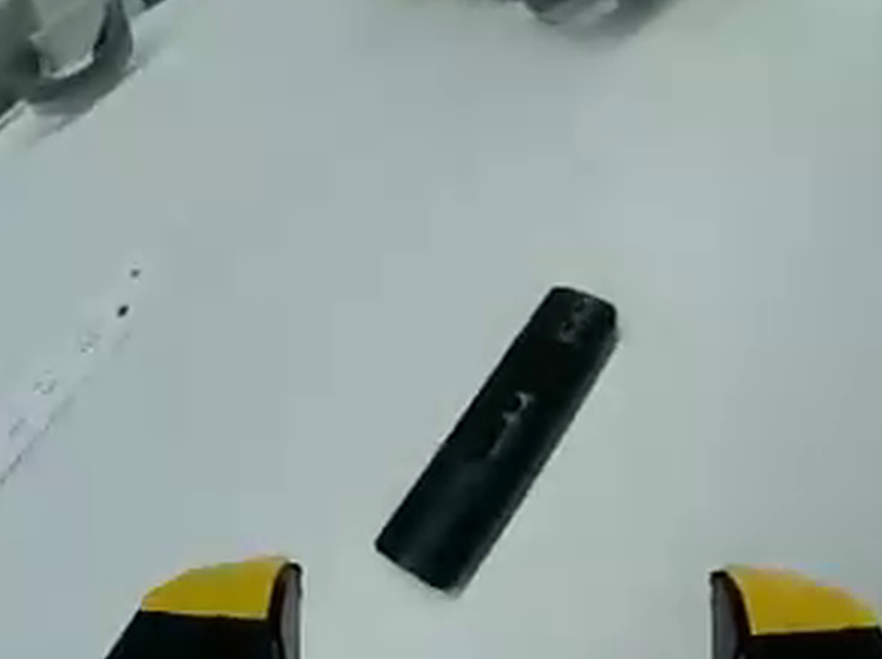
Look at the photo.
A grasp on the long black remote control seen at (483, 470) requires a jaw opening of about 39 millimetres.
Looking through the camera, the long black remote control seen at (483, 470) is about 254 millimetres away.
